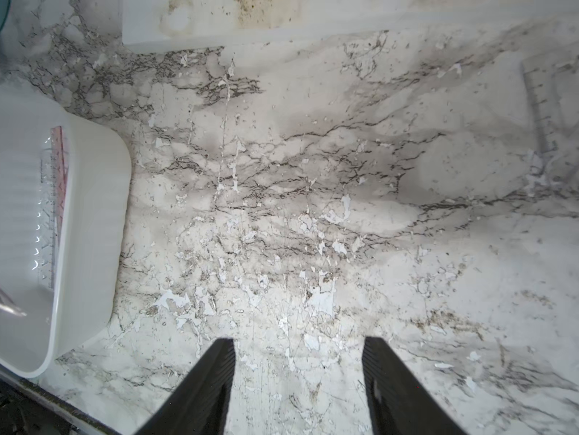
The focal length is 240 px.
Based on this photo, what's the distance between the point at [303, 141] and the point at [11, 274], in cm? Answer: Looks like 37 cm.
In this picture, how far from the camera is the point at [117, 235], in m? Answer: 0.25 m, roughly.
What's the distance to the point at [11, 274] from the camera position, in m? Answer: Around 0.29 m.
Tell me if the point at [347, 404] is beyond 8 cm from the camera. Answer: Yep.
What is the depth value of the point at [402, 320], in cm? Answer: 19 cm from the camera.
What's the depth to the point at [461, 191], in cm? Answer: Its depth is about 17 cm.
